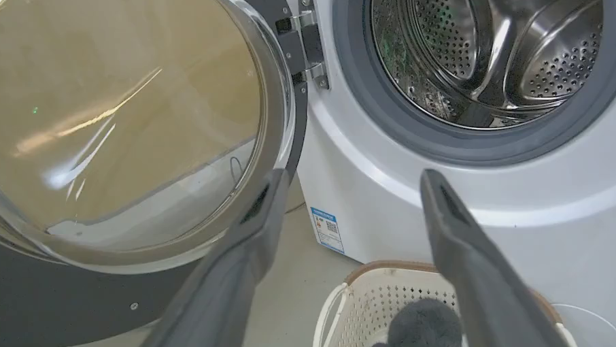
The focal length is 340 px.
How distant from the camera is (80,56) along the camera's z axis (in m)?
0.351

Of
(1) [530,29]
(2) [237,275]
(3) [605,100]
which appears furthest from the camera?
(1) [530,29]

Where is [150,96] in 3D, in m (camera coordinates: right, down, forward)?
(-0.175, -0.086, 0.391)

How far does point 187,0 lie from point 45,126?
0.639 ft

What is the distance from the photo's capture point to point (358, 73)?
471 mm

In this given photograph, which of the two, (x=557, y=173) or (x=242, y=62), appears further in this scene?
(x=242, y=62)

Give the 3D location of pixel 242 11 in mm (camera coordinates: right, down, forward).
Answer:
(-79, -198, 409)

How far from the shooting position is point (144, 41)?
0.375 metres

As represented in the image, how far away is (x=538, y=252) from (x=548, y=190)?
88mm

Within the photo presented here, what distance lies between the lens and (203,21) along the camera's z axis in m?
0.399

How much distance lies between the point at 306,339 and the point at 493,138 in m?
0.480

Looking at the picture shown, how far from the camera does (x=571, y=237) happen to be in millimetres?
357

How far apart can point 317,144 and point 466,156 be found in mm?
257

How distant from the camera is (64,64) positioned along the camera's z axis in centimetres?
34.6

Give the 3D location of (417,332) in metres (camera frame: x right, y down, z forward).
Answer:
(0.158, 0.228, 0.469)

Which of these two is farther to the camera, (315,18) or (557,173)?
(315,18)

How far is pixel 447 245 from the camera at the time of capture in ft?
0.279

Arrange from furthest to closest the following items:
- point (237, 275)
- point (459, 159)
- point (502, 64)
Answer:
point (502, 64) → point (459, 159) → point (237, 275)

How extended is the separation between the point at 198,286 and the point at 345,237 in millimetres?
629

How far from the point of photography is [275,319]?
0.682 meters

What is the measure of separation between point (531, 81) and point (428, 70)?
22.7cm

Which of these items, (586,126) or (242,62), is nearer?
(586,126)

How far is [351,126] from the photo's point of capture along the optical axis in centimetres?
53.1
